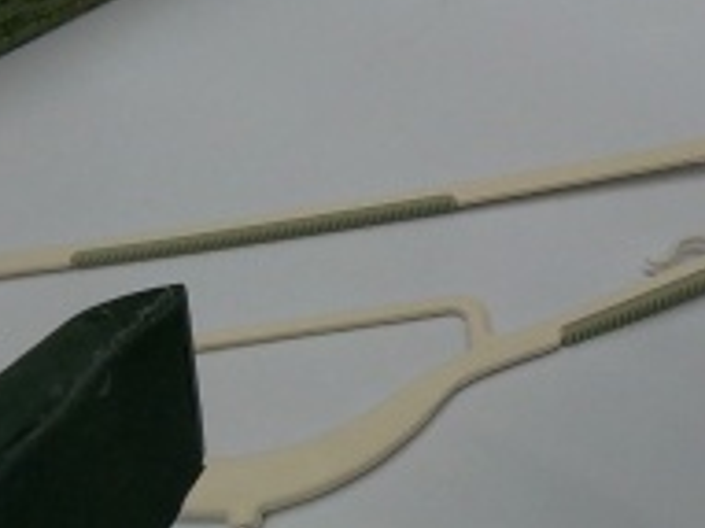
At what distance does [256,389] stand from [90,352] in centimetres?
18.9

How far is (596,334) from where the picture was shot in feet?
0.826

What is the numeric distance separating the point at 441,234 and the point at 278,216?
6.6 centimetres

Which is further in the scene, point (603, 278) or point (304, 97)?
point (304, 97)

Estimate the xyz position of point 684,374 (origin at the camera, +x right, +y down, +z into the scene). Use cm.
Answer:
(10.2, 3.4, 23.4)

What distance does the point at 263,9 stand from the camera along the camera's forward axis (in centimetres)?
45.9

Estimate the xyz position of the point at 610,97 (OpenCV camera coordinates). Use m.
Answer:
(0.115, -0.074, 0.343)

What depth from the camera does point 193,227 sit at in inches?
12.94

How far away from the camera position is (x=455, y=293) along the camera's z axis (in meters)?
0.277

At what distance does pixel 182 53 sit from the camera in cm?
43.6

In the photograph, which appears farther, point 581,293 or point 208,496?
point 581,293

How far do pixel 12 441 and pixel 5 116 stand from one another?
38.6cm

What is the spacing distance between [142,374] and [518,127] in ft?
0.919

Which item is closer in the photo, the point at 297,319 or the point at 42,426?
the point at 42,426

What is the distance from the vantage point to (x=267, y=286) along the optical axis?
299mm

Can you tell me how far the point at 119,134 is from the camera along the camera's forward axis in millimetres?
389

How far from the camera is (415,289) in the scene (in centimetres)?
28.4

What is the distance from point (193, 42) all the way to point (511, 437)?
0.978ft

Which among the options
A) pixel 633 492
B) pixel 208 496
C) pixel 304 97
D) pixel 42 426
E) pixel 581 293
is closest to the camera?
pixel 42 426

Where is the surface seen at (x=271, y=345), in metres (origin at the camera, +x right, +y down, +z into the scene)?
(-0.026, 0.027, 0.278)

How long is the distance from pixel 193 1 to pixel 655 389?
1.169 feet

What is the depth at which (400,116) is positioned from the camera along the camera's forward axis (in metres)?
0.360

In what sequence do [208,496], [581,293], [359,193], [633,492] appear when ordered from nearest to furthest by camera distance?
[633,492] → [208,496] → [581,293] → [359,193]
